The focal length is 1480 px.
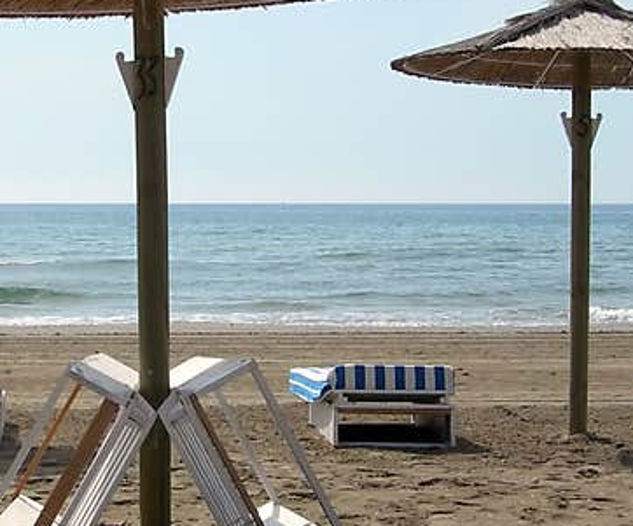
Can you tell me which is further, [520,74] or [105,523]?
[520,74]

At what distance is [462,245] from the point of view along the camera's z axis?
54.8 metres

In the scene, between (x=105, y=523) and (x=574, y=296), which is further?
(x=574, y=296)

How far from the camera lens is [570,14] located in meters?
9.82

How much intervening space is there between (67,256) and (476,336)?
3372 cm

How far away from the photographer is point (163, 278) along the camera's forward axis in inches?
233

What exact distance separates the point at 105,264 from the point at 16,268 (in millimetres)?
2864

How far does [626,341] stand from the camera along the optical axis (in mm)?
17513

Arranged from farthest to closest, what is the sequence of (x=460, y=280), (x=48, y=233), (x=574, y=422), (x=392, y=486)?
(x=48, y=233) > (x=460, y=280) > (x=574, y=422) > (x=392, y=486)

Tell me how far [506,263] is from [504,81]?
32058 mm

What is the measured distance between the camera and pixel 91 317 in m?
26.0

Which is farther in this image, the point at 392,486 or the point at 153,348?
the point at 392,486

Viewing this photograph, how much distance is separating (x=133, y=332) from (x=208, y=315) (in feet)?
25.5

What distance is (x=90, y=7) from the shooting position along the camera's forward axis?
7532 millimetres

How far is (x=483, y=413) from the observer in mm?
11106

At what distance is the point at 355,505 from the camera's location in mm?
7610

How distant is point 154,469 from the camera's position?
6066mm

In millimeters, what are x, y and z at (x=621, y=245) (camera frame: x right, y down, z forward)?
(11481, -657, 57663)

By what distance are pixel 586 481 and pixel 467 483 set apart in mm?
673

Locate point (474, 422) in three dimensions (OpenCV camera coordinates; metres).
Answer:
(1.11, 1.13, 10.65)

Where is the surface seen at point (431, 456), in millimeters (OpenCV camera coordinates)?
(701, 1198, 9262)

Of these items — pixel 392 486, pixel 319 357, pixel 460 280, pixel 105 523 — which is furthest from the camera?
pixel 460 280

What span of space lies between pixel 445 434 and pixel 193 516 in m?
2.95
